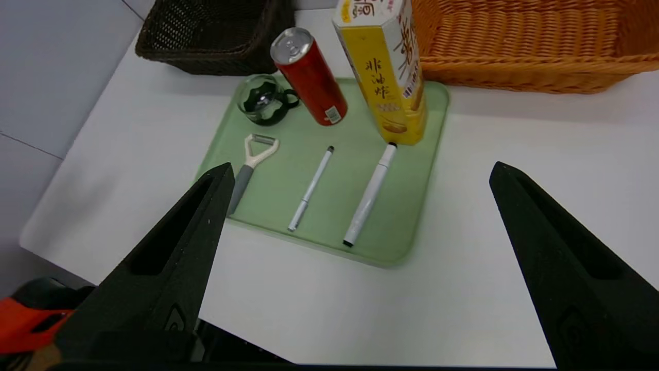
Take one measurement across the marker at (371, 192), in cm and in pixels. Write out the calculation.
True size: about 15.2 cm
Edge pixels: (347, 245), (394, 143)
Size in the image = sqrt((394 - 347)^2 + (245 - 143)^2) = 112 px
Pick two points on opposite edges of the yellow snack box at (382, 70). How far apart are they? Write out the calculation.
True size: about 6.5 cm
Edge pixels: (355, 75), (419, 65)
Size in the image = sqrt((419 - 355)^2 + (75 - 65)^2) = 65 px
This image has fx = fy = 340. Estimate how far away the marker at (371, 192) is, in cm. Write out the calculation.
Distance from the camera = focal length * true size / size in the image = 340 * 15.2 / 112 = 46.1 cm
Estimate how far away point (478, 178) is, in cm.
41.9
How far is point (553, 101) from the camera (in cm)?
42.7
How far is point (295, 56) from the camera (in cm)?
37.7
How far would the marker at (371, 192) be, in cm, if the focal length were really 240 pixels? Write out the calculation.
Distance from the camera = focal length * true size / size in the image = 240 * 15.2 / 112 = 32.6 cm
